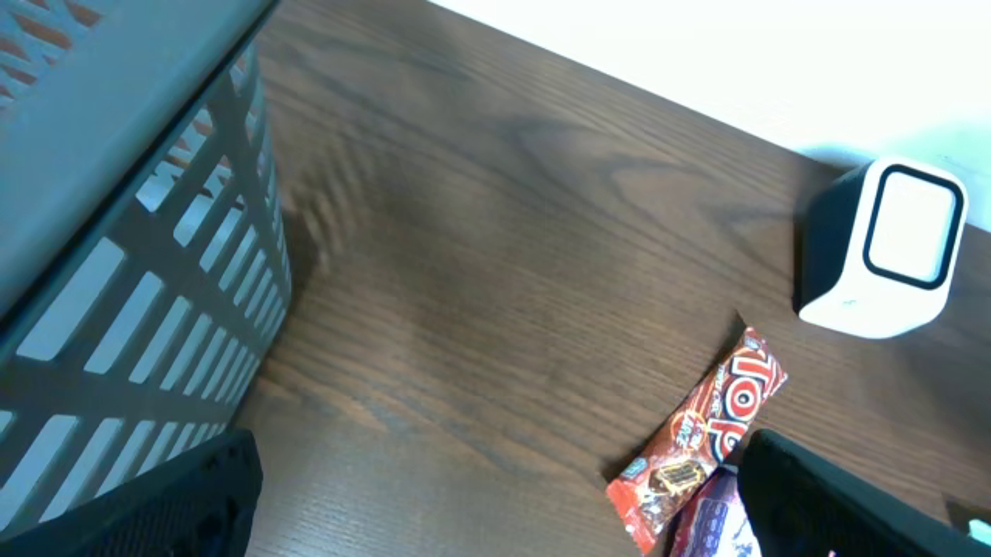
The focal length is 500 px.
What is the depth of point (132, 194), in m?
0.098
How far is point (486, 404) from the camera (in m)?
0.342
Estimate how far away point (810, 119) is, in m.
0.435
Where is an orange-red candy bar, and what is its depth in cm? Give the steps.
Pixel: (703, 430)
Opposite edges: (624, 524), (767, 348)
Size in pixels = sqrt((767 - 624)^2 + (524 - 348)^2) = 227 px
Real size ≈ 16.4 cm
Distance = focal length * real size / size in pixels = 500 * 16.4 / 227 = 36.1 cm
